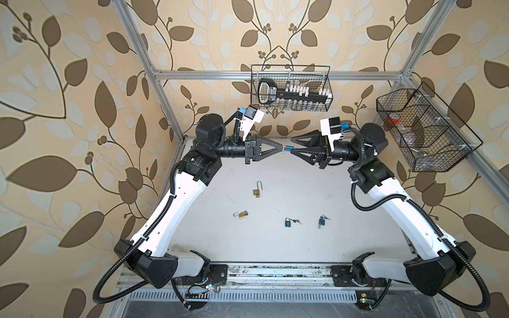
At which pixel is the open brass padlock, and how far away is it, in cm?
(256, 192), 98.4 cm
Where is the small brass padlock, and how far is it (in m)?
(241, 215), 0.904 m
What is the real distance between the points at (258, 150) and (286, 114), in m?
0.666
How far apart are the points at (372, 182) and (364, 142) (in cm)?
10.1
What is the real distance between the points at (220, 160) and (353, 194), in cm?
35.8
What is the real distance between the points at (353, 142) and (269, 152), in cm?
22.3
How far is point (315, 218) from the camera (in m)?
0.893
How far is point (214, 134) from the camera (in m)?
0.468
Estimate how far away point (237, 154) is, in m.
0.523
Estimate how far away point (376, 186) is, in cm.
48.1
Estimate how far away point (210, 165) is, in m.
0.469
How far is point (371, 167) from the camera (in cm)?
50.8
